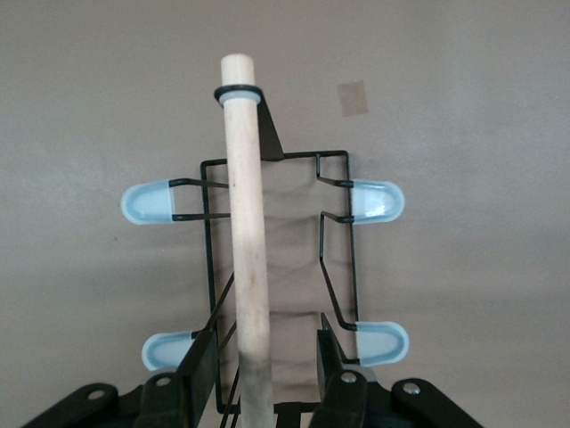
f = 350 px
Operator: Need the camera-distance difference: pixel (264,157) minus pixel (175,339). Tell me briefly.
Robot: By about 5.0 inches.
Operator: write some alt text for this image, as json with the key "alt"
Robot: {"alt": "black wire rack with light blue tips and a pale wooden stick on a grey surface, seen from a gripper camera"}
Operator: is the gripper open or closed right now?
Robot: looks open
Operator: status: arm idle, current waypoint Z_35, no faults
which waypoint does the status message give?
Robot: Z_35
Operator: Which object has the greater depth, pixel (421,21) or pixel (243,386)? Tell me briefly.
Robot: It's pixel (421,21).
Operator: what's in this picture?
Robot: a pale wooden stick and a black wire rack with light blue rounded tips sit against a plain grey surface, with black gripper fingers at the bottom edge.
Operator: How do the rod at (248,222) and pixel (19,249) compare, which is closer to the camera? Tell me briefly.
Robot: Closer: the rod at (248,222)
